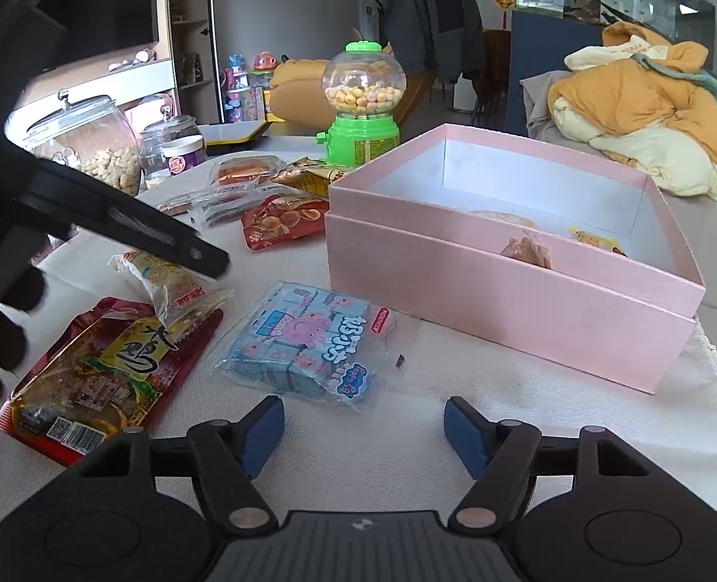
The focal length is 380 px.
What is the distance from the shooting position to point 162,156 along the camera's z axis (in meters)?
0.642

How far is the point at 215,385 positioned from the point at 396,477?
0.096 m

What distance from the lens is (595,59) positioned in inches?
35.98

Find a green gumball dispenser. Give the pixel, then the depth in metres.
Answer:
(363, 115), 0.364 metres

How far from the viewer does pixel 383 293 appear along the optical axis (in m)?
0.214

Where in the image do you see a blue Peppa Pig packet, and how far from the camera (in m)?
(306, 342), 0.175 m

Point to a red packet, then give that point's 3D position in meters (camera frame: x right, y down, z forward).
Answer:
(104,368), at (-0.121, 0.035, 0.152)

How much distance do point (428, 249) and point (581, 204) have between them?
20.8 centimetres

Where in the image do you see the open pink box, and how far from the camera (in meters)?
(512,285), 0.170 meters

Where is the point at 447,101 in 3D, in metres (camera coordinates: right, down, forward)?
(0.900, -1.951, 3.526)

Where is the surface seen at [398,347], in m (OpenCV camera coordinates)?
(0.020, 0.028, 0.191)

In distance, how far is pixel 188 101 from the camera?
219.9cm

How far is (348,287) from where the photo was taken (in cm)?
22.4

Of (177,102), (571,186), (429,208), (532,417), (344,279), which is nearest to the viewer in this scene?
(532,417)

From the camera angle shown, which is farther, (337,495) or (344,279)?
(344,279)

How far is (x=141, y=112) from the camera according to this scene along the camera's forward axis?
72.37 inches

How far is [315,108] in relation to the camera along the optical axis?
5.280ft

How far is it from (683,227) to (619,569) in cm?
73.1

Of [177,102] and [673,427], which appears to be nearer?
[673,427]

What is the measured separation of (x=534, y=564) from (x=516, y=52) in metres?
1.738

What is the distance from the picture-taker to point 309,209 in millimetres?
296
